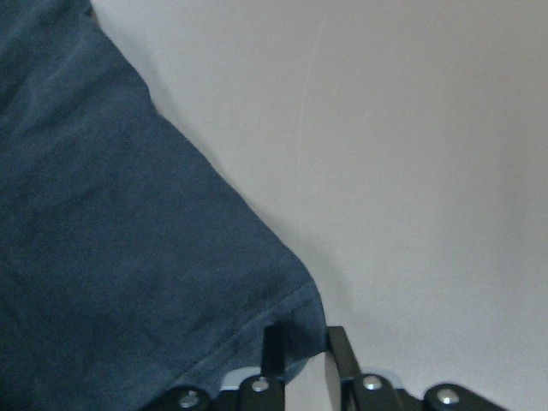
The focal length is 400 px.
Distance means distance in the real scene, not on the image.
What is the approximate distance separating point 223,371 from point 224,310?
23mm

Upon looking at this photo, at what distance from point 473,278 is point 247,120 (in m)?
0.12

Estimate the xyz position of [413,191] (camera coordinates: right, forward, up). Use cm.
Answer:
(6.2, 17.7, 0.6)

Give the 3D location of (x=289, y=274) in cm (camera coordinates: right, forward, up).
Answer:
(0.6, 15.7, -2.8)

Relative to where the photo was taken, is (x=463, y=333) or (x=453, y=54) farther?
(x=453, y=54)

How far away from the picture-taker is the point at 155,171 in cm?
17.2

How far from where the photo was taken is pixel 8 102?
0.571 ft

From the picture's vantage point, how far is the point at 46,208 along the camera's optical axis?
166 mm

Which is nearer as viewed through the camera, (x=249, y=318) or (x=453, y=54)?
(x=249, y=318)

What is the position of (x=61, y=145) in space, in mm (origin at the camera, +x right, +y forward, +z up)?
(-92, 170, 25)

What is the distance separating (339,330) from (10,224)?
0.14 meters

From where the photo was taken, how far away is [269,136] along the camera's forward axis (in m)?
0.18

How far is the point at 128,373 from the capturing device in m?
0.15

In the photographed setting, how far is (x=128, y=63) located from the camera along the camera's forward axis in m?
0.18

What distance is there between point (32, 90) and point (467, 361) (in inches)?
8.70

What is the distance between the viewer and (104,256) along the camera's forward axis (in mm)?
162

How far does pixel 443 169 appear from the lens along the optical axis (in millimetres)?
180

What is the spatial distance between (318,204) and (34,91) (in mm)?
135

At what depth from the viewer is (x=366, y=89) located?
0.19 metres

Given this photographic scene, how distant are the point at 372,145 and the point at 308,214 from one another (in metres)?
0.04

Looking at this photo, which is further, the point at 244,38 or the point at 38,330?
the point at 244,38
